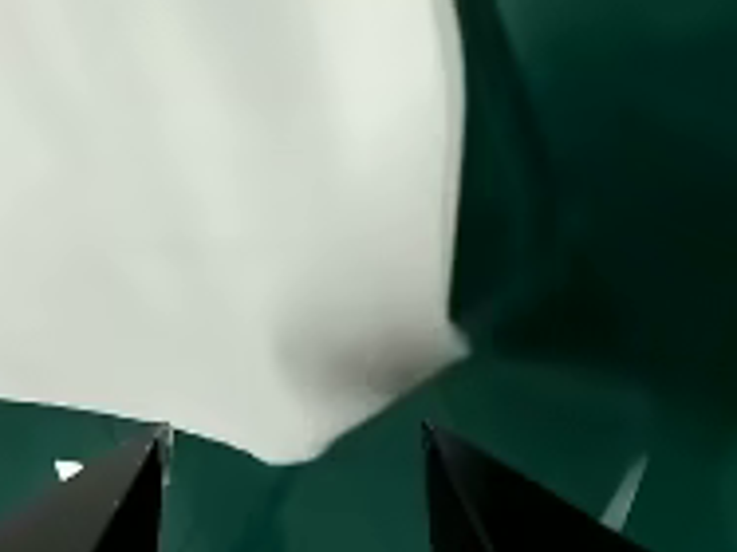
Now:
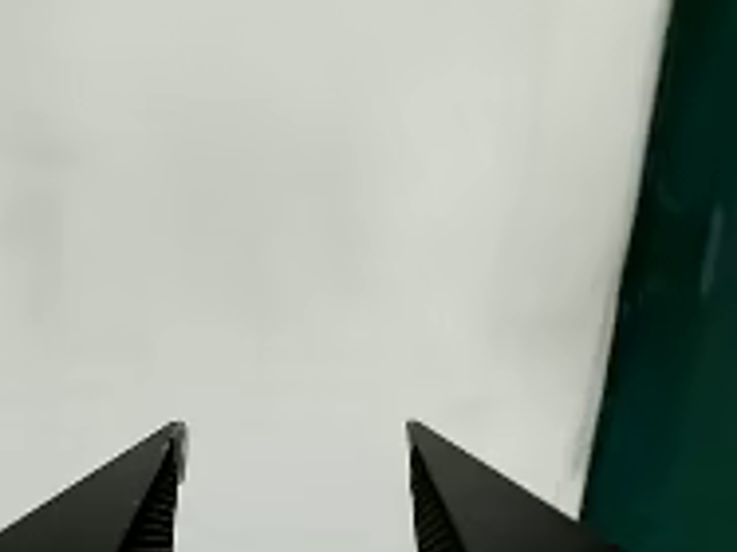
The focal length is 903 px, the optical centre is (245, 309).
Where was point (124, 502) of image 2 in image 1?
on the gripper
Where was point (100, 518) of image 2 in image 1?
on the gripper
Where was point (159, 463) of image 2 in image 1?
on the gripper
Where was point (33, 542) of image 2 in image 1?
on the gripper
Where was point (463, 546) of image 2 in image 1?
on the gripper
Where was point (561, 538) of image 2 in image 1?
on the gripper
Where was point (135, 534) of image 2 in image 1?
on the gripper
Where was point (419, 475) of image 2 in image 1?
on the gripper
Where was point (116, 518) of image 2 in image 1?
on the gripper
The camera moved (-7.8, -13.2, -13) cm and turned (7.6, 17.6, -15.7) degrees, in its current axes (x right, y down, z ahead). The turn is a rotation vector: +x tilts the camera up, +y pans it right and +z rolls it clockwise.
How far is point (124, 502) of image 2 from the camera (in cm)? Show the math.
Match in image 1: it moves with the camera, so can't triangulate
Depth by eye ≈ 13.2 cm
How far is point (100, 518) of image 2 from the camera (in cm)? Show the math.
Match in image 1: it moves with the camera, so can't triangulate
Depth by eye ≈ 12.5 cm
